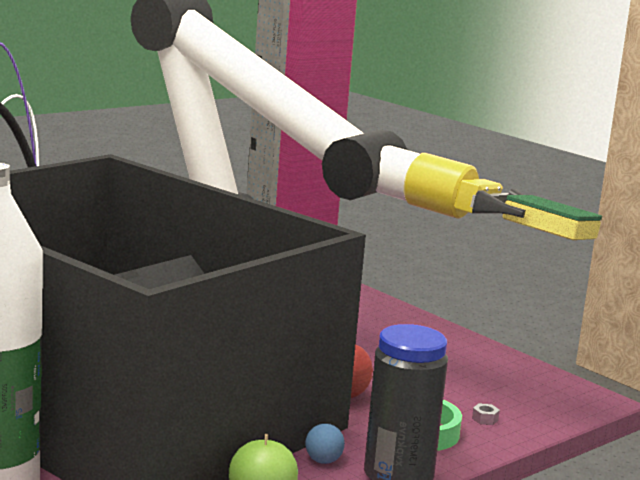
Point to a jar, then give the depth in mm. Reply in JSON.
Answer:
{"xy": [406, 403], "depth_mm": 1189}

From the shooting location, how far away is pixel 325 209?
98.39 inches

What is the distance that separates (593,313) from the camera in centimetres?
349.7

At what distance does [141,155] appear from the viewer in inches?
218.00

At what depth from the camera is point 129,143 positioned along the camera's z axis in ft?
18.82

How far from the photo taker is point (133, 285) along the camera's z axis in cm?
108.2

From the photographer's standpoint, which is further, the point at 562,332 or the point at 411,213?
the point at 411,213

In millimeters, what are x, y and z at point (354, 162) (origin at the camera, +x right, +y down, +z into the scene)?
(41, -92, 1470)

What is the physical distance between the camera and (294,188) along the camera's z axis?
7.960 feet

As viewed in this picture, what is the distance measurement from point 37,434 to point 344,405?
0.34 m

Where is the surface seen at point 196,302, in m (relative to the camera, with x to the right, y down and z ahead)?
(-0.110, 0.056, 1.110)

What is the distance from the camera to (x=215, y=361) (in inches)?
45.28

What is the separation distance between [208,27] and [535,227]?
524 mm

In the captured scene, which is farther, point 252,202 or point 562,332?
point 562,332

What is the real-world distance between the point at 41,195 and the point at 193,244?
0.609ft

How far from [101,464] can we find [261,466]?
0.484 feet

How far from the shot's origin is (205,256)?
1429 millimetres

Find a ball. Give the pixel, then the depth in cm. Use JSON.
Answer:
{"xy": [325, 443], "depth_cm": 124.4}

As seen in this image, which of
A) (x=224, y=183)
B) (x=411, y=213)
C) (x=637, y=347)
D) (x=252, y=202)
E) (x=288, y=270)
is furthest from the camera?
(x=411, y=213)
